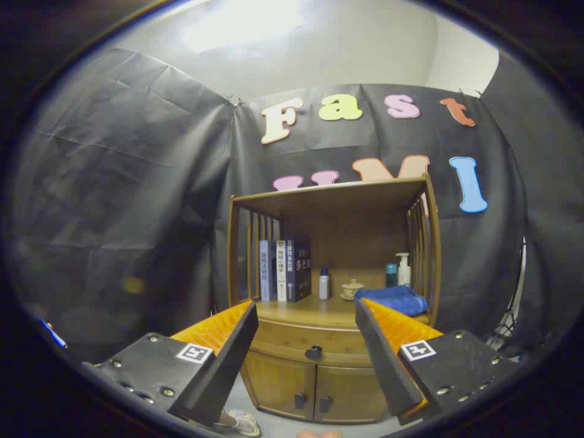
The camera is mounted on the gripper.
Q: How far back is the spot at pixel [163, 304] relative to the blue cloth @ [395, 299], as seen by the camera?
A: About 16.5 cm.
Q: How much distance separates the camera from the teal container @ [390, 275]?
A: Close to 62.1 cm.
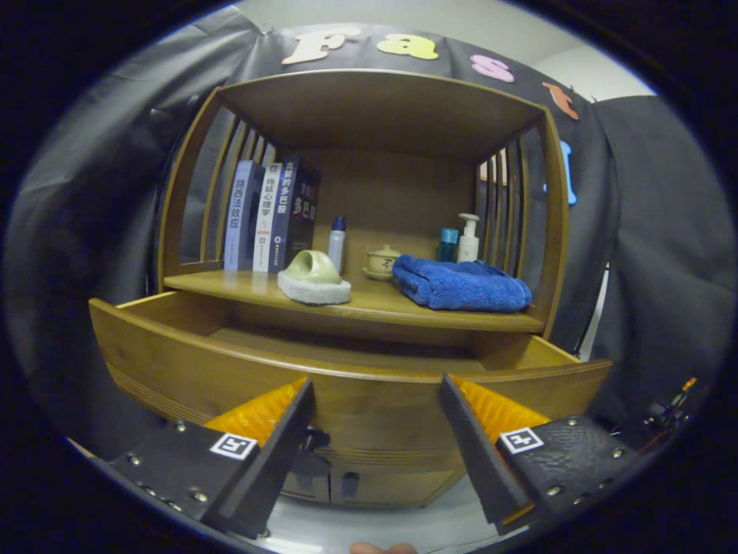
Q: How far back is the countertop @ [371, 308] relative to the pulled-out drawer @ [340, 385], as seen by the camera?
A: About 14.5 cm.
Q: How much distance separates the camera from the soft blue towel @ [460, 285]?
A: Close to 29.5 cm.
